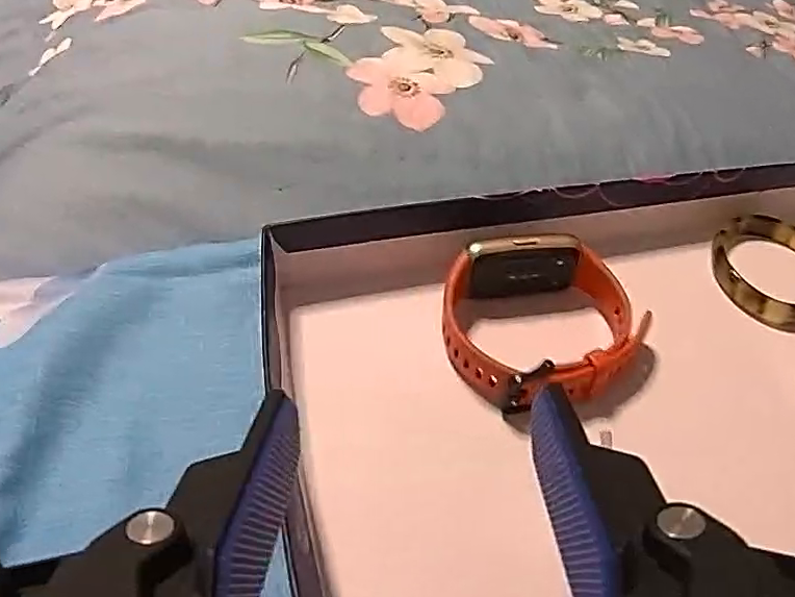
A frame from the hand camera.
From the image, the width of the orange watch near (x=496, y=269) is estimated at 2.7 inches.
